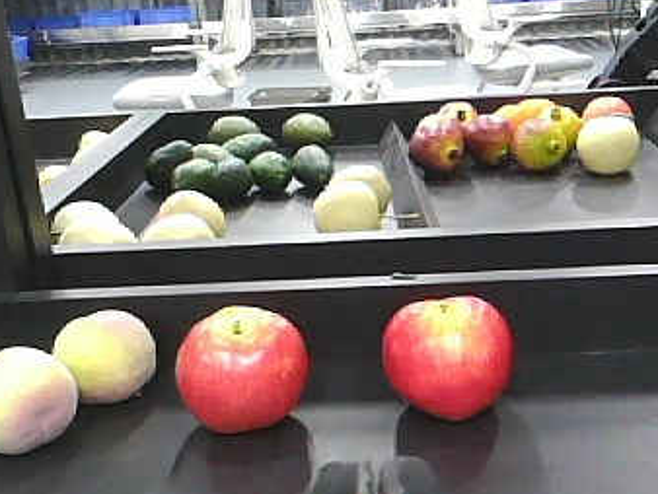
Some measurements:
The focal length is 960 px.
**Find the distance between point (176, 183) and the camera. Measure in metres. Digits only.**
1.31

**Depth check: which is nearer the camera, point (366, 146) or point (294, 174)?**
point (294, 174)

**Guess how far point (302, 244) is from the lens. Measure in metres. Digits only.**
0.91

